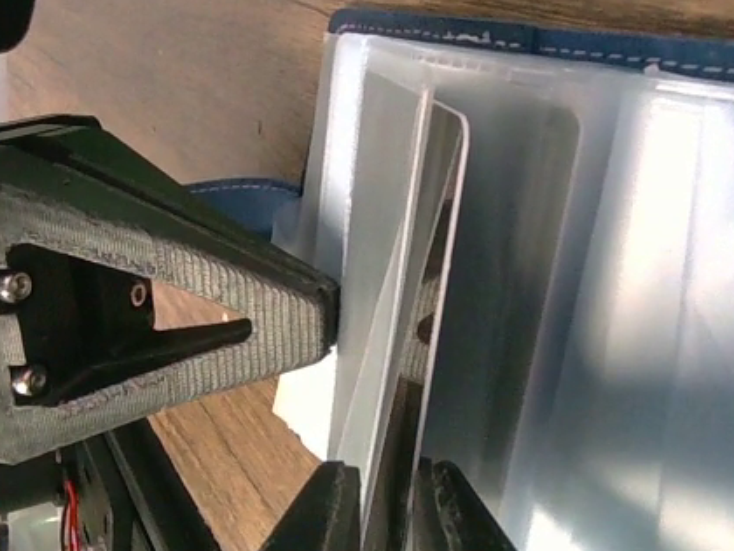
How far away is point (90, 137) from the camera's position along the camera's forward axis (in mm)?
158

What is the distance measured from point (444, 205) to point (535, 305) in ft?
0.065

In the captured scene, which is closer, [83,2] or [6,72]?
[83,2]

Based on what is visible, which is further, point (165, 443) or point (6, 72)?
point (6, 72)

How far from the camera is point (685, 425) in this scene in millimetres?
81

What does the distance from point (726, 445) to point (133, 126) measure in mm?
251

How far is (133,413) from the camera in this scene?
0.146 metres

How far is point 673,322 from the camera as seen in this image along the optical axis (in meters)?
0.081

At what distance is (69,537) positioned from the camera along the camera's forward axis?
37.0 cm

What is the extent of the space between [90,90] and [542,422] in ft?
0.970

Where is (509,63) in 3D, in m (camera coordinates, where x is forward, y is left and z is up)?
(0.103, -0.022, 0.032)

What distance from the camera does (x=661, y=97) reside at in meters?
0.080

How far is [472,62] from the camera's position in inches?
4.30

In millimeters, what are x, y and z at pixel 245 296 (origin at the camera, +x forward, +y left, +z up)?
(135, 24, -4)

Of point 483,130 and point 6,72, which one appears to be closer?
point 483,130

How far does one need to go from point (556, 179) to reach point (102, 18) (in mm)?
267

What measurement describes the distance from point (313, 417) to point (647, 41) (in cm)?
10.2

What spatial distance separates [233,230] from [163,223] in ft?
0.048

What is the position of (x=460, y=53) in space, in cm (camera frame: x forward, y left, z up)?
(11.1, -1.5, 3.7)

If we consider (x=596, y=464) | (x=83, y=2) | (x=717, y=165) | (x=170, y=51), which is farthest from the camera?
(x=83, y=2)

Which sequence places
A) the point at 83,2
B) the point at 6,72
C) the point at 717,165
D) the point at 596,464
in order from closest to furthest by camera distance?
the point at 717,165, the point at 596,464, the point at 83,2, the point at 6,72

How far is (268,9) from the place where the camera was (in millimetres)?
174

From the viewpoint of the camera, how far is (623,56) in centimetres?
9.0
